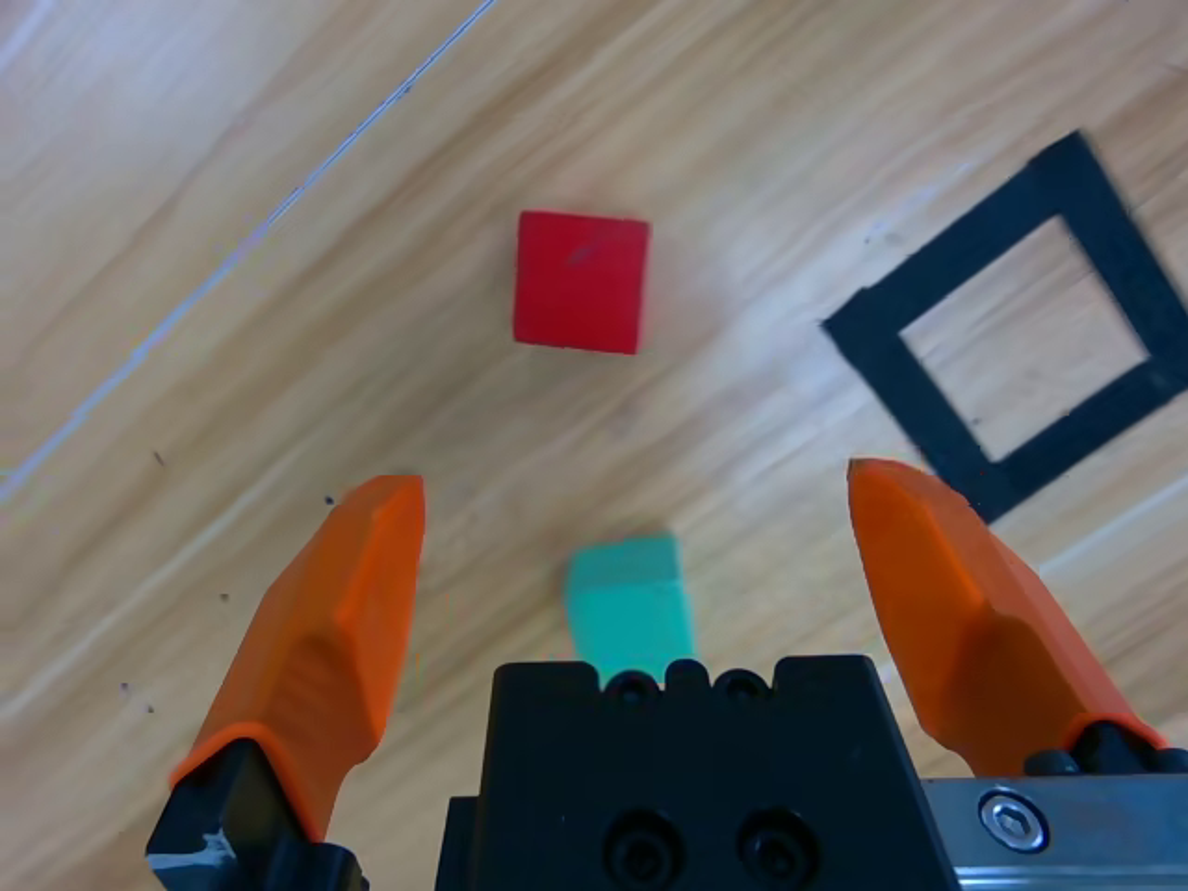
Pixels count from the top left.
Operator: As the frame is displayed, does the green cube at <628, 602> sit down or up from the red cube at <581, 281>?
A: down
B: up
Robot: A: down
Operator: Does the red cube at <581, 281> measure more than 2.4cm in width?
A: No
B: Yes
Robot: B: Yes
